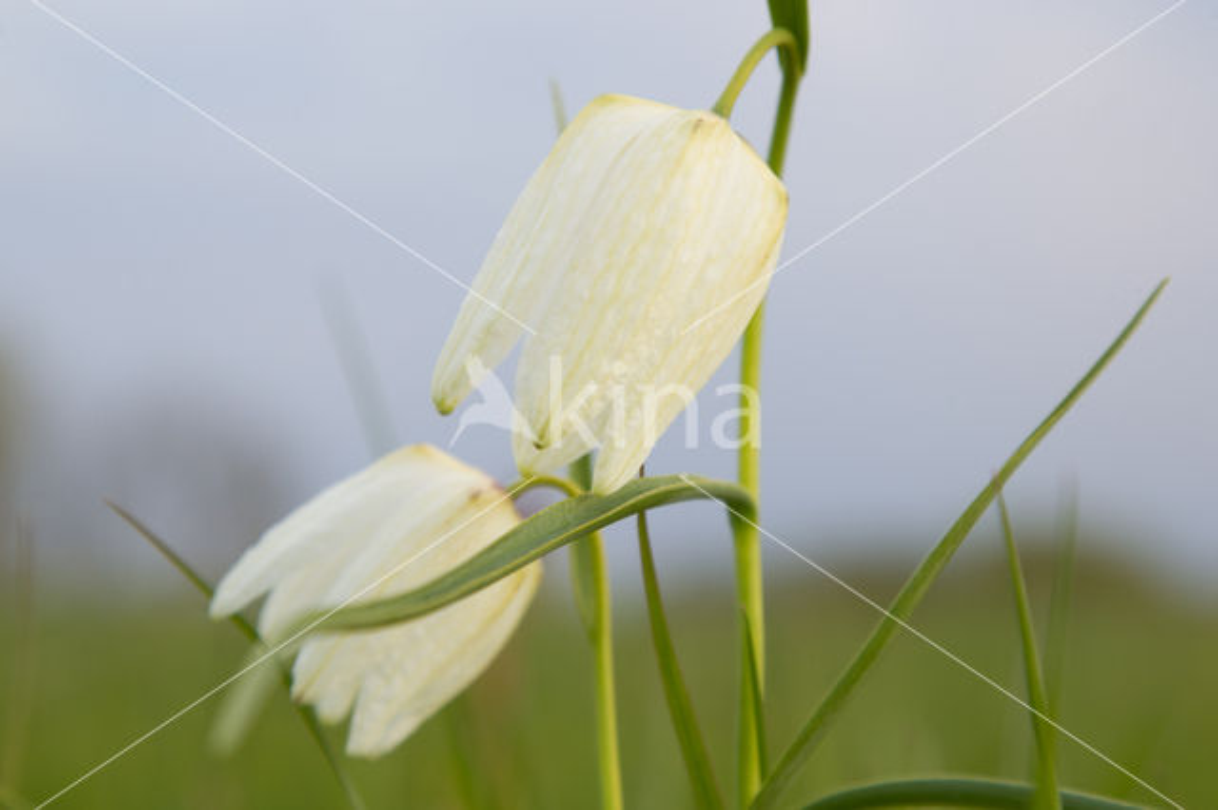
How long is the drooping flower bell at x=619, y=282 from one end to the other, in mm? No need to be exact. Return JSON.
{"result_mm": 39}

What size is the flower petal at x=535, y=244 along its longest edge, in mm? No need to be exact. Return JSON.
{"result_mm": 36}

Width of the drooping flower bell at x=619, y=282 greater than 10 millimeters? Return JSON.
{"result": true}

